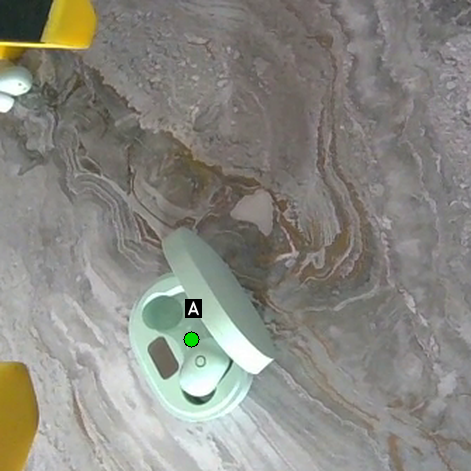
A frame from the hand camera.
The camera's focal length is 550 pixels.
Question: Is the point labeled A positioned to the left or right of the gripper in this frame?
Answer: left

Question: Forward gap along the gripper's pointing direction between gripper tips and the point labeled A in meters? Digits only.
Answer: 0.094

